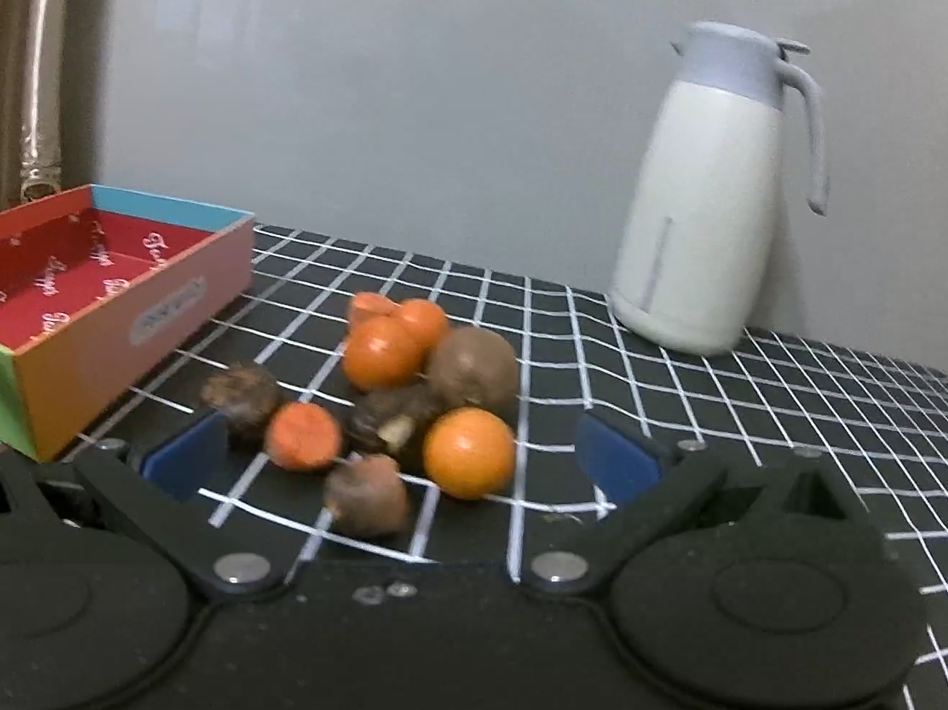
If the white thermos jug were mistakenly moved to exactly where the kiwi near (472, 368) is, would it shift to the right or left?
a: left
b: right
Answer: a
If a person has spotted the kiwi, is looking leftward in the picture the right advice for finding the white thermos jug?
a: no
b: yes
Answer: a
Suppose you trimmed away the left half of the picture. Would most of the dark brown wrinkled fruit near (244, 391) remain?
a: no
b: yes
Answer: a
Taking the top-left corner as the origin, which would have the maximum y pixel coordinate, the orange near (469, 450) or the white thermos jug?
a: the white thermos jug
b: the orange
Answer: b
